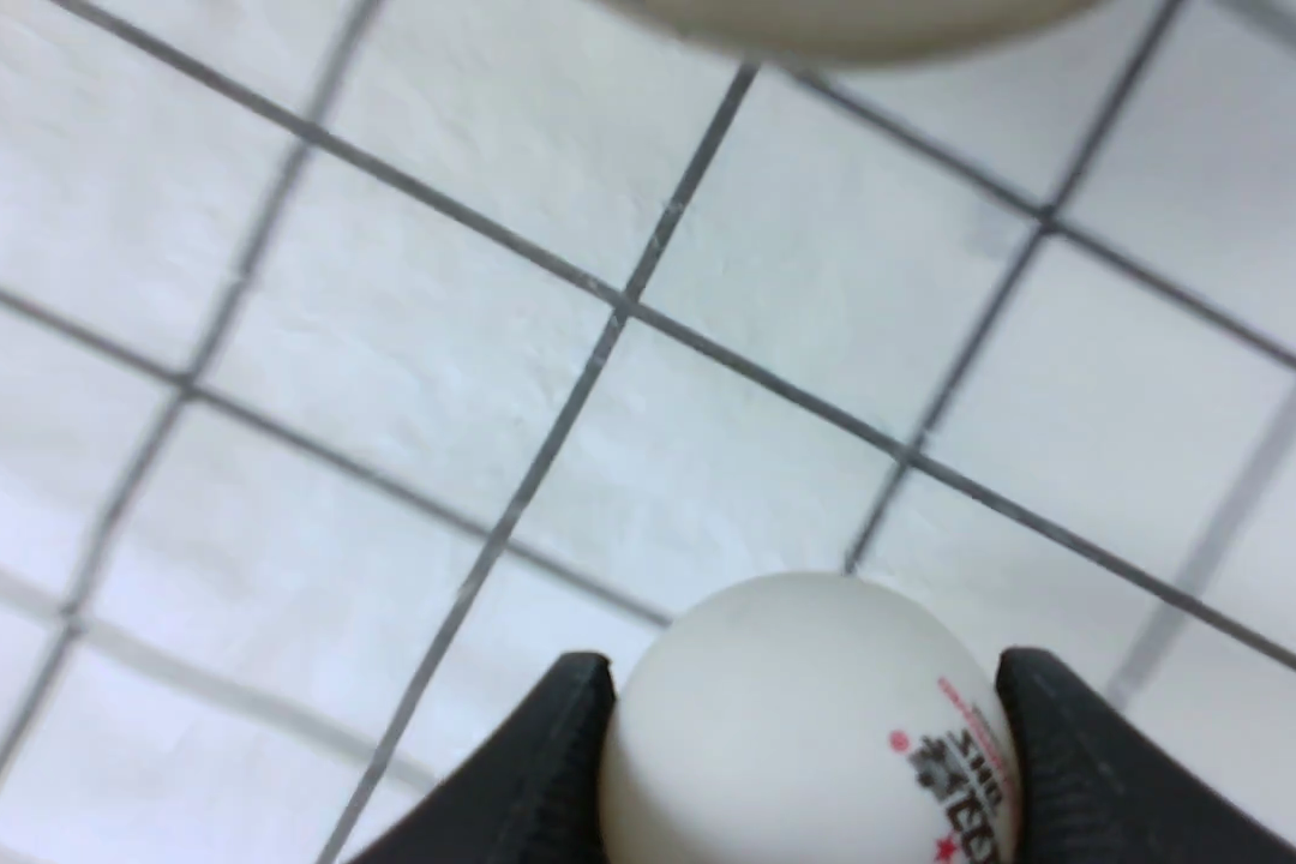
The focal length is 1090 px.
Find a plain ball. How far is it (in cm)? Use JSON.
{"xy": [808, 745], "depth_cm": 9.2}
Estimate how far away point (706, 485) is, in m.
0.147
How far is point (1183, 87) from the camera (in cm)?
14.4
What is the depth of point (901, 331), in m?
0.146
